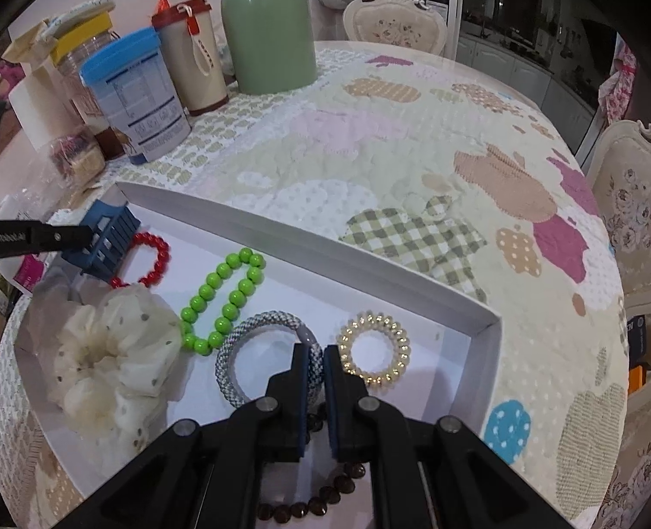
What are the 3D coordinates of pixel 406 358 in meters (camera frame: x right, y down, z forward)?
(0.044, 0.049, 0.130)

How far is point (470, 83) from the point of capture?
38.5 cm

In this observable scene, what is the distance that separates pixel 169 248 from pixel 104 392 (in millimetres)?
120

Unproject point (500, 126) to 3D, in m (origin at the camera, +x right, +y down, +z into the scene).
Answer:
(0.255, -0.204, 0.283)

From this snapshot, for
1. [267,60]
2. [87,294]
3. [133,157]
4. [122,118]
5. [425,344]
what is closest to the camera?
[425,344]

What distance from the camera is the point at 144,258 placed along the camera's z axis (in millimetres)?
177

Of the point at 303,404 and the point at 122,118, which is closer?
the point at 303,404

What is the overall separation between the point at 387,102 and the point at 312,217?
0.758ft

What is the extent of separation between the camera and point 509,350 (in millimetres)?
133

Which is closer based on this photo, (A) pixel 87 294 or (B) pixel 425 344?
(B) pixel 425 344

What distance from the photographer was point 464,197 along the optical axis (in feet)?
0.66

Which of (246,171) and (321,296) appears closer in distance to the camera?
(321,296)

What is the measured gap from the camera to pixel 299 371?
3.58 inches

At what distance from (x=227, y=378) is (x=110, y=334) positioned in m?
0.08

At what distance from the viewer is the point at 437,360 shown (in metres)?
0.13

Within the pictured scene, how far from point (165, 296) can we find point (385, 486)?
173mm

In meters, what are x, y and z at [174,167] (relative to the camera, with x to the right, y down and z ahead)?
(-0.165, -0.111, 0.245)

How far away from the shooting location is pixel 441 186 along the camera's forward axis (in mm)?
207

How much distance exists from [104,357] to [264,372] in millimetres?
99

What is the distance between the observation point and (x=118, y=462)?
7.7cm

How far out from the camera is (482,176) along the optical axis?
21.7 cm

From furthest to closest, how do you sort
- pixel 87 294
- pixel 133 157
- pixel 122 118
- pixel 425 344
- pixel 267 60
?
pixel 267 60, pixel 133 157, pixel 122 118, pixel 87 294, pixel 425 344
